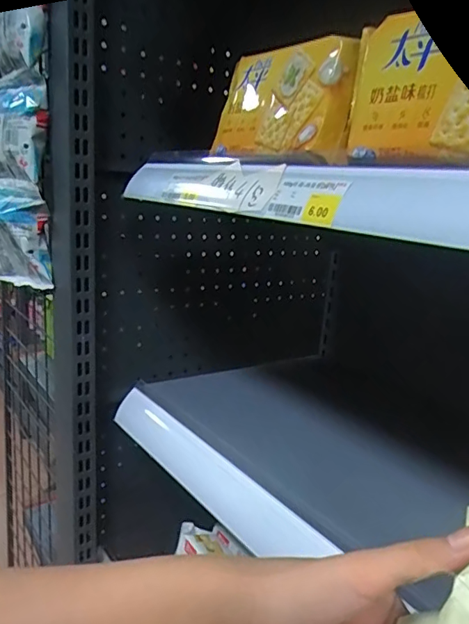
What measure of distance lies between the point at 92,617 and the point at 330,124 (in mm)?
326

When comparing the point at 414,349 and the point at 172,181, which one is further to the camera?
the point at 414,349

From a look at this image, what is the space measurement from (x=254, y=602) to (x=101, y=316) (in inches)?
17.91

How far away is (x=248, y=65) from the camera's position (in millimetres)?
420

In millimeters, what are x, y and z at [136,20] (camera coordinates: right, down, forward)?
(-124, -367, 630)

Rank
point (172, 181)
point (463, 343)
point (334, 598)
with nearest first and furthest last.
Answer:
point (334, 598) < point (172, 181) < point (463, 343)

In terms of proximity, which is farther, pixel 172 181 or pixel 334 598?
pixel 172 181

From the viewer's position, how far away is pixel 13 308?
83.5 cm

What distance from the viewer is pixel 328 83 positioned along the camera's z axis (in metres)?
0.35

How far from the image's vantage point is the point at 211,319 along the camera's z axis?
75.3 cm

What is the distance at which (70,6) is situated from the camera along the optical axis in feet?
1.62

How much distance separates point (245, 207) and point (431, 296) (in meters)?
0.38

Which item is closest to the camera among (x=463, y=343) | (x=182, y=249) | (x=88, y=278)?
(x=88, y=278)

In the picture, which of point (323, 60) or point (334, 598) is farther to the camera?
point (323, 60)

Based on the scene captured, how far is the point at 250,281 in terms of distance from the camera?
2.541ft

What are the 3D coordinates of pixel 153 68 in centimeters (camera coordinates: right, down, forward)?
(-10.0, -30.1, 61.8)

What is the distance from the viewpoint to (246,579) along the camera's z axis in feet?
0.78

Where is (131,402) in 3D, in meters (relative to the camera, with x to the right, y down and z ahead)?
(-0.118, 0.104, 0.575)

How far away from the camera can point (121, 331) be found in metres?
0.68

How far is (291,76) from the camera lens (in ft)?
1.23

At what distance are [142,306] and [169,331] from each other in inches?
2.32

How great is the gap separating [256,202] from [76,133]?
0.28 m

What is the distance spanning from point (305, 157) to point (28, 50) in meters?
0.36
